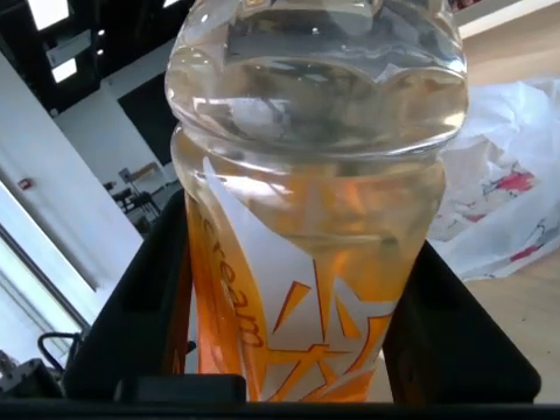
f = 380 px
Q1. Distance of pixel x=298, y=319 from the lens?
A1. 85 mm

Q2. In the actual world, pixel x=298, y=319 is how far from pixel x=497, y=271?
A2. 347 mm

Q3. What is the Euclidean distance between pixel x=551, y=376 and the bottle located at x=316, y=210?
A3. 297 mm

Q4. The bottle located at x=316, y=210 — depth?
A4. 76 mm

